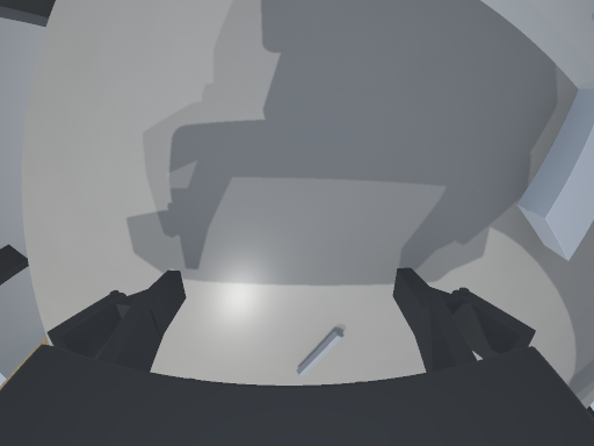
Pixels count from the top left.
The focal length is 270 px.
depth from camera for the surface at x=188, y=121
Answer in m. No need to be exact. 0.11 m.
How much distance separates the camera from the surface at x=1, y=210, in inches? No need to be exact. 41 in.
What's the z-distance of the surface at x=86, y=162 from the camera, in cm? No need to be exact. 12 cm.
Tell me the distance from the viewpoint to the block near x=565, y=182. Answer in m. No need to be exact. 0.09 m.
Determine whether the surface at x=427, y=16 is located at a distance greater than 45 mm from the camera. Yes.
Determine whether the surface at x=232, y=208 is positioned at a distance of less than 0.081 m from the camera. No.
